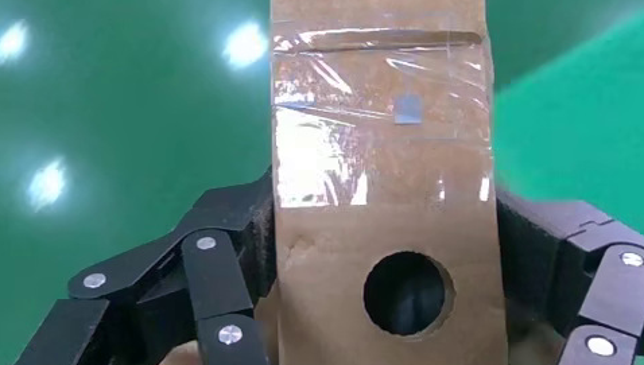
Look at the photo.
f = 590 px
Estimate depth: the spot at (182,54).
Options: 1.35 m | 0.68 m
0.68 m
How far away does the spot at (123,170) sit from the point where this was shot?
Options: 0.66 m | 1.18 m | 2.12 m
0.66 m
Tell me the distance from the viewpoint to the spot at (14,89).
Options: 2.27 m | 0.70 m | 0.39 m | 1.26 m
0.70 m
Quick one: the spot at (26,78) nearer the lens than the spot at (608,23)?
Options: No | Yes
No
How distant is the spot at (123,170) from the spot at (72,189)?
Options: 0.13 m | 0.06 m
0.06 m
